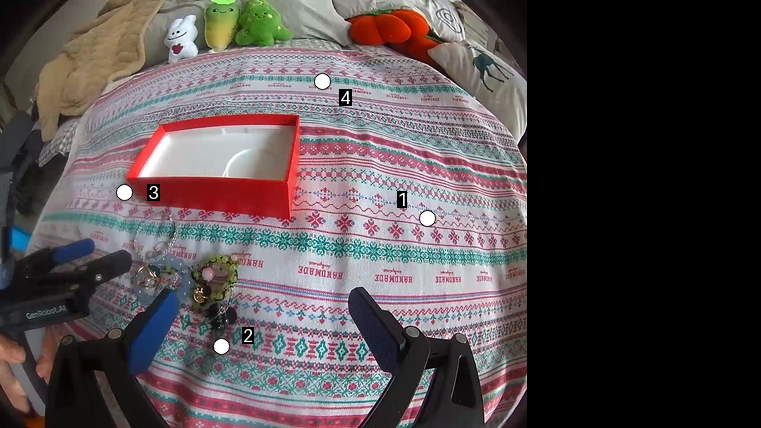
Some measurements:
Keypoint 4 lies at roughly 28.3 cm from the camera.
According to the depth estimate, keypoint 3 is 24.0 cm from the camera.
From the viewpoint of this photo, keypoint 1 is 17.4 cm away.
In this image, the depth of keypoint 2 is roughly 15.0 cm.
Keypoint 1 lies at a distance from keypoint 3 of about 39.6 cm.
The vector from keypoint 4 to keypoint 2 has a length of 41.9 cm.
